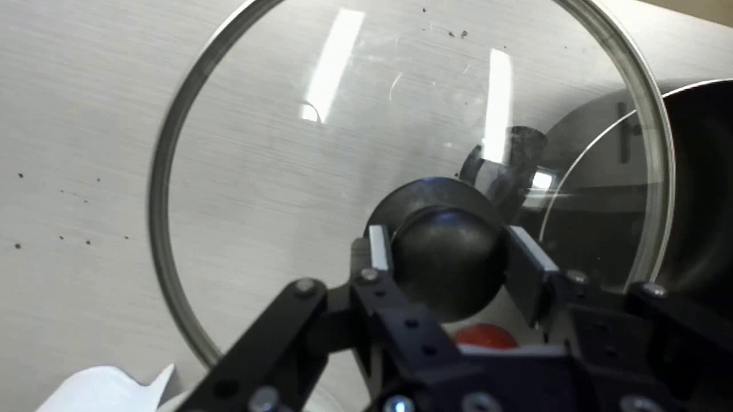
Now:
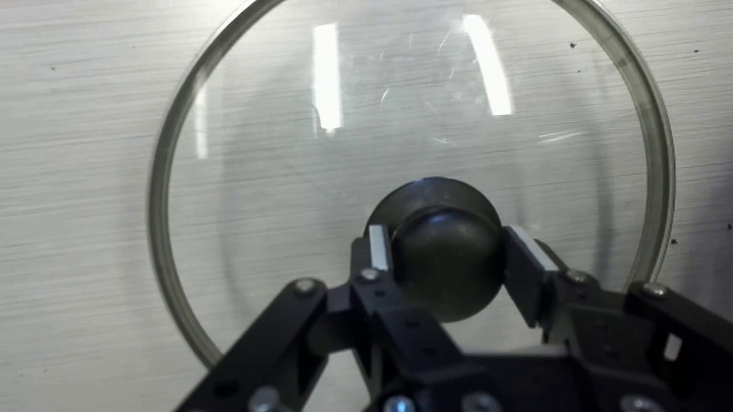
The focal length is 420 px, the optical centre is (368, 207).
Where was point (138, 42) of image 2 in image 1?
out of view
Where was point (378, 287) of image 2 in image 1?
on the gripper
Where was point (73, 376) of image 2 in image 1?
[37, 109]
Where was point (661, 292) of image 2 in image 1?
on the gripper
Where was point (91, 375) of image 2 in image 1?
[49, 113]
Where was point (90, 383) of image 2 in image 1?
[46, 118]
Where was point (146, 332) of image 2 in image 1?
[94, 97]
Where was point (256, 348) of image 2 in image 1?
on the gripper
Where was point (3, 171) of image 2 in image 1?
out of view
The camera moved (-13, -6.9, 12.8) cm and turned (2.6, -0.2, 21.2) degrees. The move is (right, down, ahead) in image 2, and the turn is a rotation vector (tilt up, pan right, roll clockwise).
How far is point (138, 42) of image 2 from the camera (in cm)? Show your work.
Same point in image 1: out of view, so can't triangulate
Estimated depth ≈ 23.8 cm
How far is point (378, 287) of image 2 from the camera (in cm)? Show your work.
Same point in image 1: it moves with the camera, so can't triangulate
Estimated depth ≈ 12.0 cm
